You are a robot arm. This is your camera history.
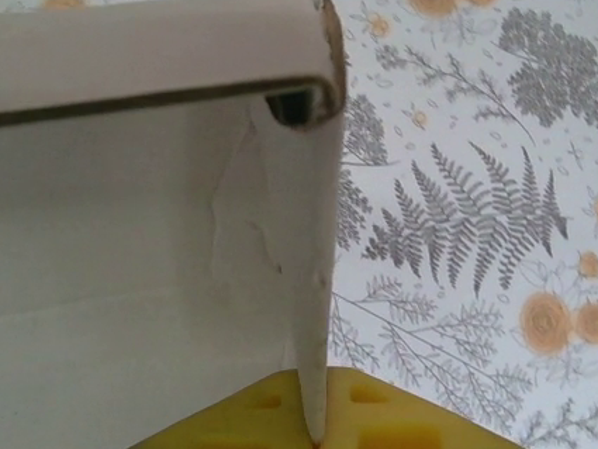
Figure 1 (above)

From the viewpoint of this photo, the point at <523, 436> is 34.9cm away.
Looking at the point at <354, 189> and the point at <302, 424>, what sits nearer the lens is the point at <302, 424>.
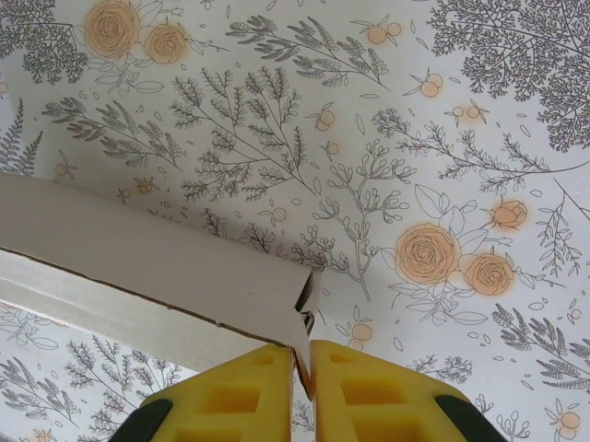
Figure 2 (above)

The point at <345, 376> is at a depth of 7.2cm.
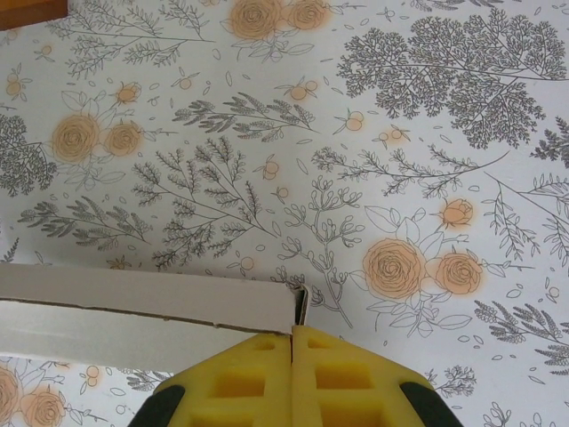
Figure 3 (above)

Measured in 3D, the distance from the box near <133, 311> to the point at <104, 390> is 17.9cm.
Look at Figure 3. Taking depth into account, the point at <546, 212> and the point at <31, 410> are 37.1cm apart.
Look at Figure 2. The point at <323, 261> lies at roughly 23.6cm from the camera.
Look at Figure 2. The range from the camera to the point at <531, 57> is 21.7cm.
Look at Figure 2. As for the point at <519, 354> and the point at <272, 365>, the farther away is the point at <519, 354>.
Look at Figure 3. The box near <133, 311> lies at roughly 10.2cm from the camera.
